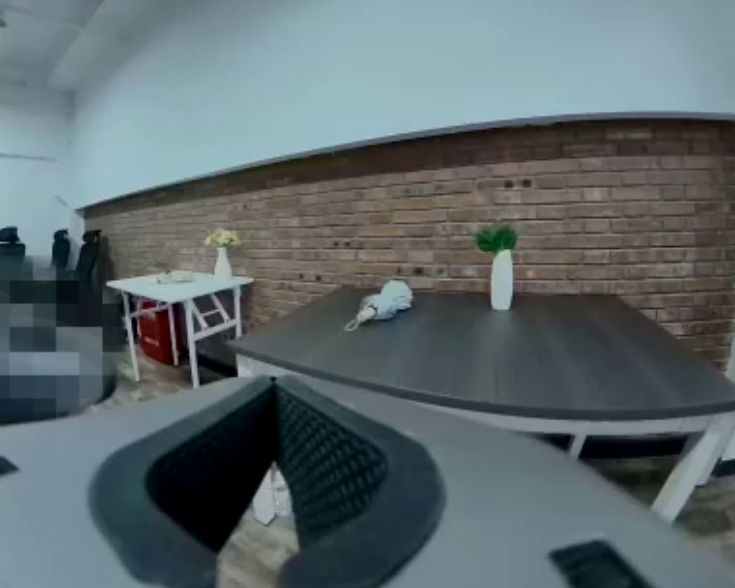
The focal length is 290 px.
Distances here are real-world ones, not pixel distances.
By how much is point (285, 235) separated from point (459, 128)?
3.345 feet

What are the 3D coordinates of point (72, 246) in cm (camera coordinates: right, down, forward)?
(-348.5, -42.2, 233.3)

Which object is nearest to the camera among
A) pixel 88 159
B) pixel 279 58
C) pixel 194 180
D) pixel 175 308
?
pixel 279 58

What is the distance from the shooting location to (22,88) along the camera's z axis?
53.35 inches

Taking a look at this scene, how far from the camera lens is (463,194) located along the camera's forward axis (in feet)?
4.025

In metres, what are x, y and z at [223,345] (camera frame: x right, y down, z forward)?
(-0.999, 0.400, 1.930)

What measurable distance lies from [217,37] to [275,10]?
48.6cm

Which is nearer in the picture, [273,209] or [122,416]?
[122,416]

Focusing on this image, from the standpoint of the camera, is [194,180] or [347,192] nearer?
[347,192]

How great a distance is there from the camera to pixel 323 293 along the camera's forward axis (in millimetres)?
1546

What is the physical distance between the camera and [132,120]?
1.673 m

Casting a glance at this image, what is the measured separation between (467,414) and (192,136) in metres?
2.014

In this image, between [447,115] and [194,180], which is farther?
[194,180]

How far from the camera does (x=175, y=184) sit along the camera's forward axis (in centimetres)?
171.6

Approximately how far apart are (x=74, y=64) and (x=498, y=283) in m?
4.466

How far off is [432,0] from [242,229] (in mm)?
1578

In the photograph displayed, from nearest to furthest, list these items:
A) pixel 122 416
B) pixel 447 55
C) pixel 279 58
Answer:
pixel 122 416 < pixel 447 55 < pixel 279 58

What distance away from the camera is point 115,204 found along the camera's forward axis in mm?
2191

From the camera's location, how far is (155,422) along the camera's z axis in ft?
0.212

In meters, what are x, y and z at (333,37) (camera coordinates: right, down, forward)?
(-0.084, -1.205, 1.075)

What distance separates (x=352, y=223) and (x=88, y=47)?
3468 millimetres

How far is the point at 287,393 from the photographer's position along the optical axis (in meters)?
0.104

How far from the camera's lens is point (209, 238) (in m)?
1.525
